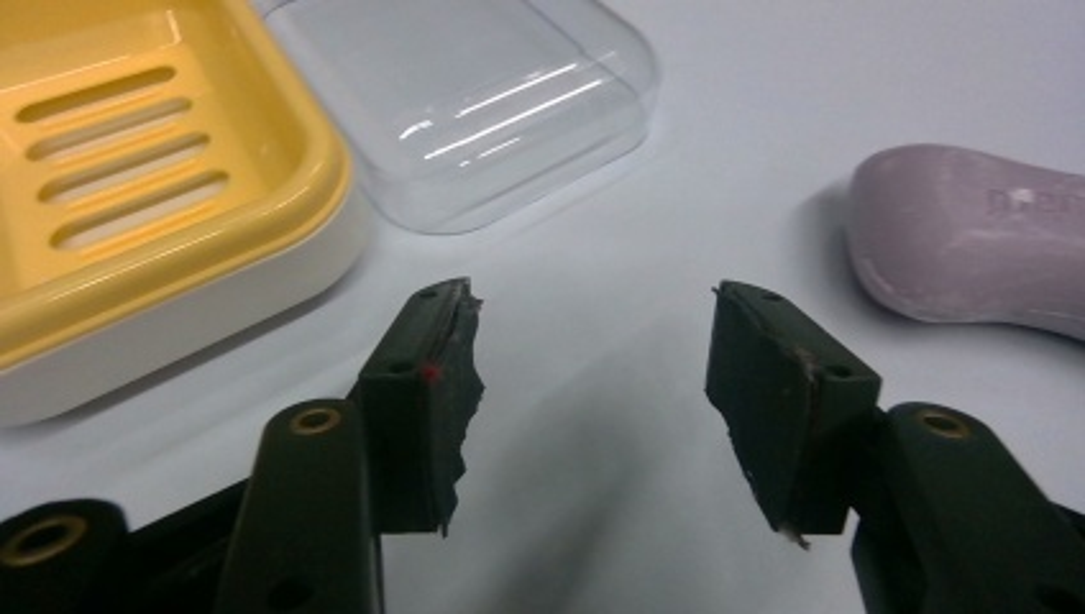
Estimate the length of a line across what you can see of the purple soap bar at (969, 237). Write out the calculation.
Physical size: about 4.0 cm
Edges: (959, 320), (980, 153)
Size in pixels = sqrt((980 - 959)^2 + (320 - 153)^2) = 168 px
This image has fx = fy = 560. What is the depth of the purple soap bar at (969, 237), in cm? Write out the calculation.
Depth = focal length * physical size / size in pixels = 560 * 4.0 / 168 = 13.3 cm
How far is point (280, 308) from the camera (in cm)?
12.8
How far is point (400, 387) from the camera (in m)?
0.07
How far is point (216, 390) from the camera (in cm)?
12.8
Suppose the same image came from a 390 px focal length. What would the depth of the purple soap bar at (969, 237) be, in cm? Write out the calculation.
Depth = focal length * physical size / size in pixels = 390 * 4.0 / 168 = 9.3 cm
